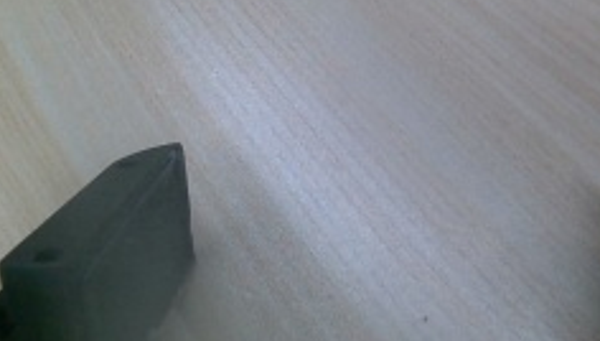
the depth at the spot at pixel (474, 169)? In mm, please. 108 mm
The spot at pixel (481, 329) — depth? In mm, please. 96 mm
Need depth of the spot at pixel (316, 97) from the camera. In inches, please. 4.7 in
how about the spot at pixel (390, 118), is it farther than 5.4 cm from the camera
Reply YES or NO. YES
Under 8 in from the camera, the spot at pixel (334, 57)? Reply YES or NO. YES
